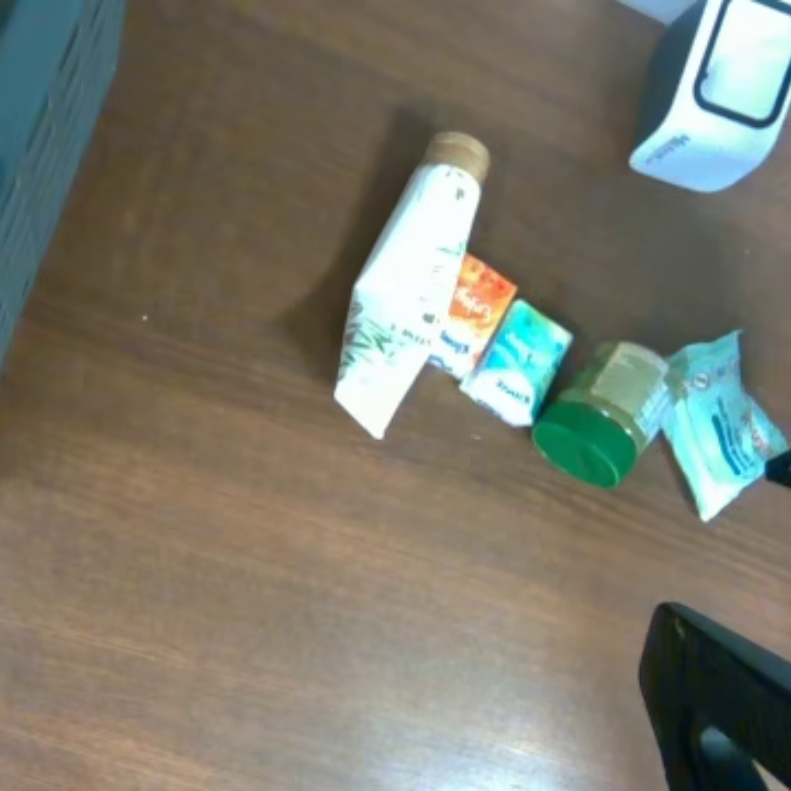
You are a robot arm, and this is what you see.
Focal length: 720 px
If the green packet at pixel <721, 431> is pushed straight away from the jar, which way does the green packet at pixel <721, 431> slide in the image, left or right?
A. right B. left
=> A
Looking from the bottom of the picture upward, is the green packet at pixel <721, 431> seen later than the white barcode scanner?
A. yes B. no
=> B
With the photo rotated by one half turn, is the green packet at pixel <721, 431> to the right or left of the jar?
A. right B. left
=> B
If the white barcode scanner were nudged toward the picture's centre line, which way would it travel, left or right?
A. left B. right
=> A
